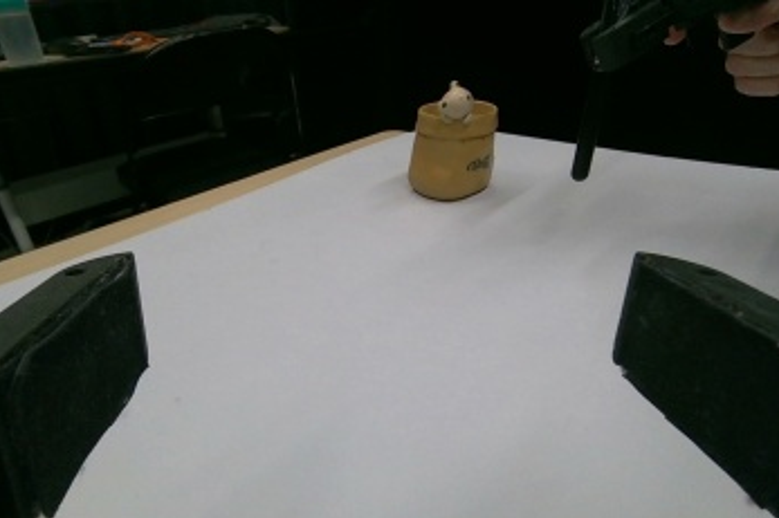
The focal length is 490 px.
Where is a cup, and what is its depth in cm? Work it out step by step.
Location: (452, 146)
Opposite edges: (414, 145), (492, 154)
Size in pixels = √((492 - 414)² + (154 - 145)²) = 79 px
Physical size ≈ 7.4 cm
Depth = focal length · physical size / size in pixels = 490 · 7.4 / 79 = 45.9 cm
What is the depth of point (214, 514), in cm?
20.3
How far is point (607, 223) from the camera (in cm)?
41.0
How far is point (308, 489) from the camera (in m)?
0.210
